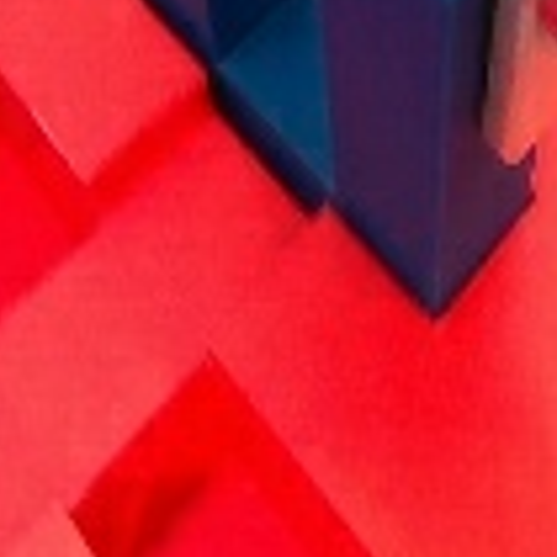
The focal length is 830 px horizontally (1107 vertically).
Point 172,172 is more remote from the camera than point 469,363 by 1.5 inches.
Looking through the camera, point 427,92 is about 5.0 inches away.
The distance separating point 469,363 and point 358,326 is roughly 0.9 inches.
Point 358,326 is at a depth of 6.6 inches.
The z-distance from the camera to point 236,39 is 7.8 inches.
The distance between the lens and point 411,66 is 5.0 inches.
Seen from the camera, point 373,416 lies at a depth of 6.3 inches.
